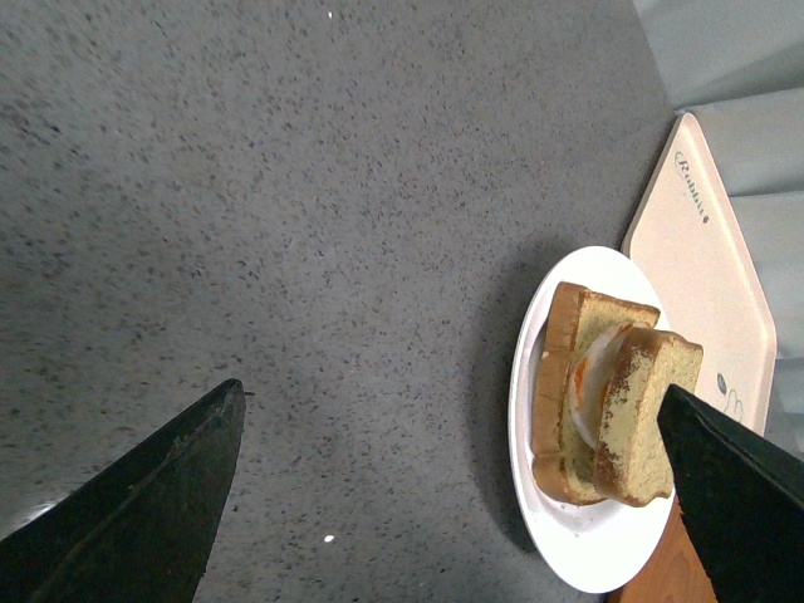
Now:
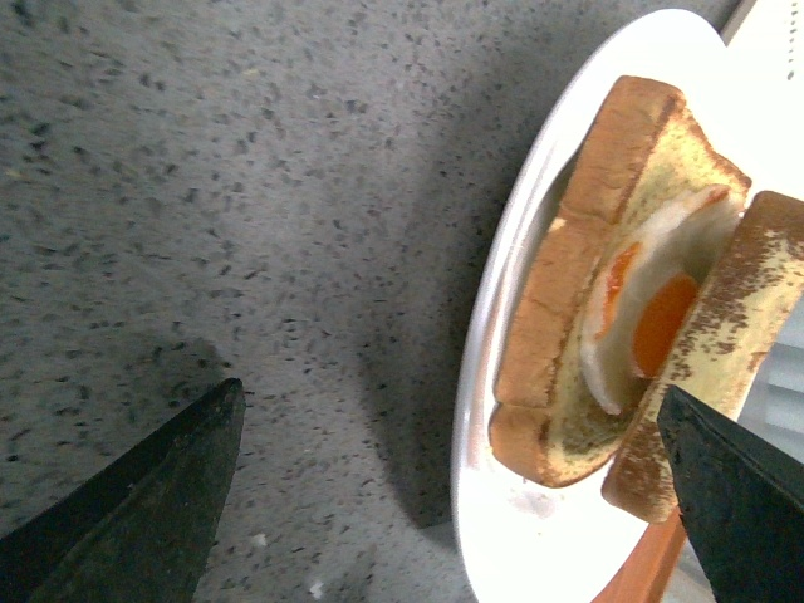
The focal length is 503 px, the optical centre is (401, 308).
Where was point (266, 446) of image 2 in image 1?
[427, 473]
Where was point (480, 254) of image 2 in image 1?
[509, 375]
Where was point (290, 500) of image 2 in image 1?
[439, 503]
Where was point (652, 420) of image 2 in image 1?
[605, 442]
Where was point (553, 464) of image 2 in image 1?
[573, 486]
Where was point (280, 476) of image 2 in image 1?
[434, 489]
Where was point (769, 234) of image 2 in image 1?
[633, 348]
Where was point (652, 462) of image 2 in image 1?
[608, 462]
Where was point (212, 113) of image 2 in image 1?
[400, 339]
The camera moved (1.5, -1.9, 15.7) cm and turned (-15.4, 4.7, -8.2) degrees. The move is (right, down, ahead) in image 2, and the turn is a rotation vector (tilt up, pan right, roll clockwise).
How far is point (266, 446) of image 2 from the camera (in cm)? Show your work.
Match in image 1: (427, 473)
Lens distortion: small
Without the rotation = (427, 473) rotated by (15.4, -4.7, 8.2) degrees = (372, 332)
Disparity in y = 332 - 446 = -114 px
Pixels from centre = 332 - 308 = 24 px
Depth = (focal length * move down - pixels from centre * move ahead) / disparity = (503 * (-1.9) - 24 * 15.7) / (-114) = (-955.7 - 376.8) / (-114) = -1332.5 / (-114) = 11.7 cm
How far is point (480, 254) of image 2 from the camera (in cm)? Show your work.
Match in image 1: (509, 375)
Lens distortion: small
Without the rotation = (509, 375) rotated by (15.4, -4.7, 8.2) degrees = (465, 251)
Disparity in x = 465 - 480 = -15 px
Pixels from centre = 465 - 401 = 64 px
Depth = (focal length * move right - pixels from centre * move ahead) / disparity = (503 * 1.5 - 64 * 15.7) / (-15) = (754.5 - 1004.8) / (-15) = -250.3 / (-15) = 16.7 cm
